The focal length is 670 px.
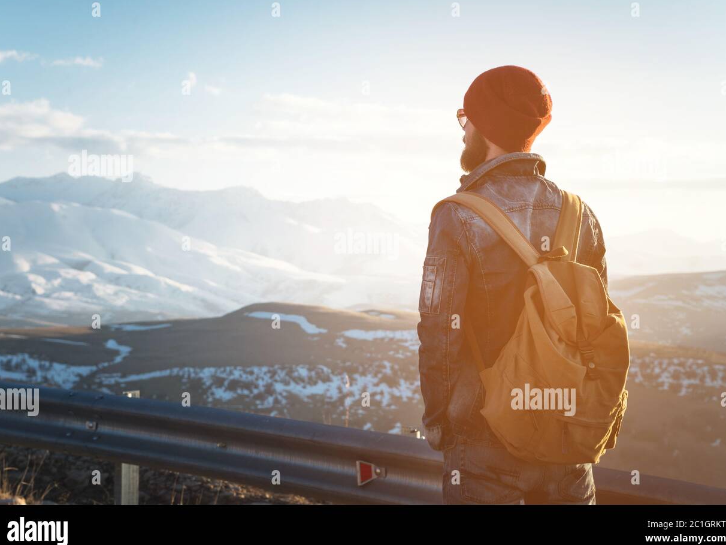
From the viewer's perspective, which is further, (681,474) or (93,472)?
(681,474)

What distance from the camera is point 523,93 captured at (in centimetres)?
265

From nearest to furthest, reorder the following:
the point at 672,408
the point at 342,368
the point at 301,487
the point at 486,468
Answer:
the point at 486,468
the point at 301,487
the point at 672,408
the point at 342,368

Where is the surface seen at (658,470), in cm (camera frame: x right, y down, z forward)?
(282, 189, 637)

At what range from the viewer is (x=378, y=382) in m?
10.6

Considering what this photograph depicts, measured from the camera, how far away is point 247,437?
13.5 ft

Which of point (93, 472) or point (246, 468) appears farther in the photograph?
point (93, 472)

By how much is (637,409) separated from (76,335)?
14406 mm

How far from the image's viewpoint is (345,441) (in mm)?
3766

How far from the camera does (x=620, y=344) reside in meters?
2.47

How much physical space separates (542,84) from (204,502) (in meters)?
4.09

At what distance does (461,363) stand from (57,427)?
11.2 feet

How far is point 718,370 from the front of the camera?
8.92m

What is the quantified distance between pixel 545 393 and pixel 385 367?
355 inches

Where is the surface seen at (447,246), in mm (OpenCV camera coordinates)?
(324, -99, 2573)

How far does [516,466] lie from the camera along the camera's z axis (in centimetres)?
247

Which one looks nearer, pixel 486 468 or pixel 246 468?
pixel 486 468

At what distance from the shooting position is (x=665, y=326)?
71.6 ft

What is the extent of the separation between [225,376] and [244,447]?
692 centimetres

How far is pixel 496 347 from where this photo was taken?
259cm

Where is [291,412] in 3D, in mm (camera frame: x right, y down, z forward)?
(-996, 1943, 9318)

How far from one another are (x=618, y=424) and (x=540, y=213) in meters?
0.92

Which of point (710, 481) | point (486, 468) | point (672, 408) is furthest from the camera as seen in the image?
point (672, 408)
